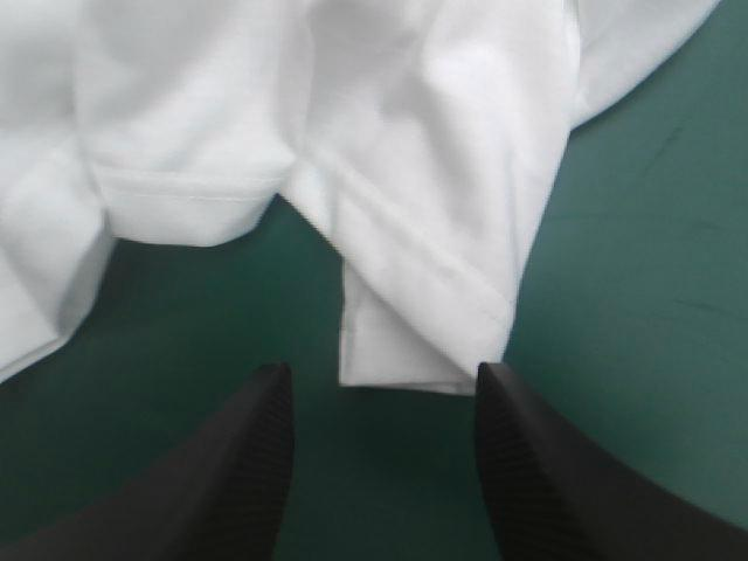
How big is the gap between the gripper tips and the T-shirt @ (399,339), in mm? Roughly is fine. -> 47 mm
